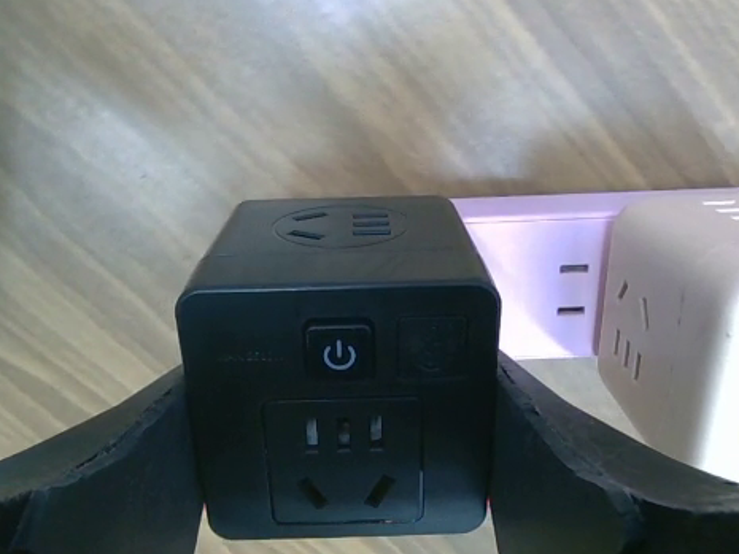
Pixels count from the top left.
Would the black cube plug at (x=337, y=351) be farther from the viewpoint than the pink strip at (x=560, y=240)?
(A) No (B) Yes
A
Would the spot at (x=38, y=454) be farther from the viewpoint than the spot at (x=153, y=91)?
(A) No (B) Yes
A
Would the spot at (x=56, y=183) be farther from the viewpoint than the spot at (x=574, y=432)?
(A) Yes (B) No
A
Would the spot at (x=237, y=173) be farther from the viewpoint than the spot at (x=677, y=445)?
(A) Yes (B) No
A
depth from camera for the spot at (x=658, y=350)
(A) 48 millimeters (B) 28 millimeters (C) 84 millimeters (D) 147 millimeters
D
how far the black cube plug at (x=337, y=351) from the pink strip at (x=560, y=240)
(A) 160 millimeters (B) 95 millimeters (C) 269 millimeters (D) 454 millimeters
B
